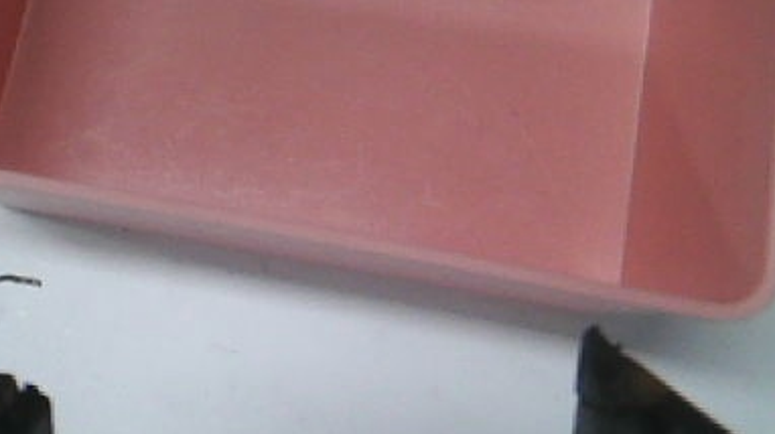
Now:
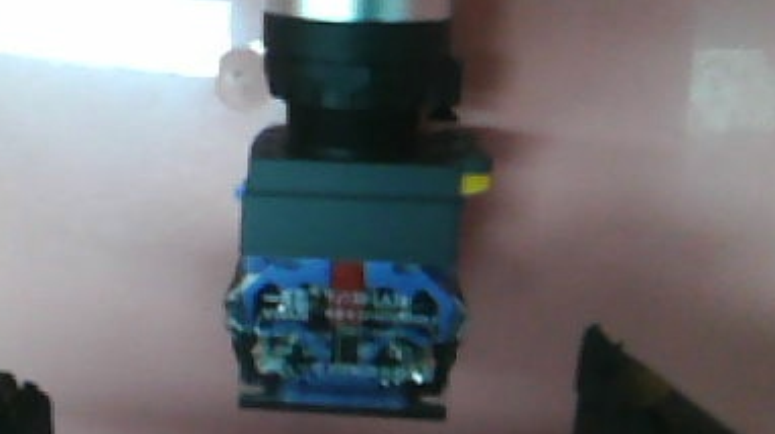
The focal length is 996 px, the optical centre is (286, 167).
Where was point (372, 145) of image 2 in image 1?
out of view
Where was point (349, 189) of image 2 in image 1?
out of view
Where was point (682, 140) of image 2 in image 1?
out of view
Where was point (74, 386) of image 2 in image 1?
out of view
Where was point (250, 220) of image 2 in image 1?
out of view
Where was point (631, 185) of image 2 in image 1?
out of view
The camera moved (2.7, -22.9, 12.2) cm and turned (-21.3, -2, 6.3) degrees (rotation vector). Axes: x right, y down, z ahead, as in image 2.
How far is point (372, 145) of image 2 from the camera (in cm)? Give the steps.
Same point in image 1: out of view, so can't triangulate
Depth ≈ 15.0 cm
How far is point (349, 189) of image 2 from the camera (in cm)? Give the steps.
Same point in image 1: out of view, so can't triangulate
Depth ≈ 14.9 cm
